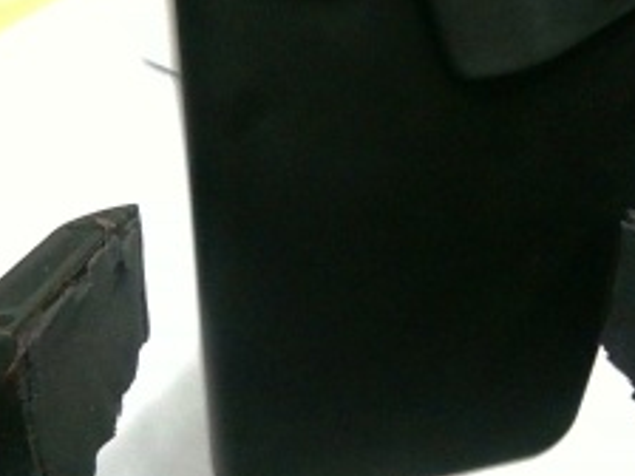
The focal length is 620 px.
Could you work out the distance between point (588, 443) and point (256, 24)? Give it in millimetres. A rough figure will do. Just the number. 223
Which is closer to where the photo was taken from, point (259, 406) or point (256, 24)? point (256, 24)
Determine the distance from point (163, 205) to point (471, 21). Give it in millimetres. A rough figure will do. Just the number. 260
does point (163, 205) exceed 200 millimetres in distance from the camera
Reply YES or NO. YES
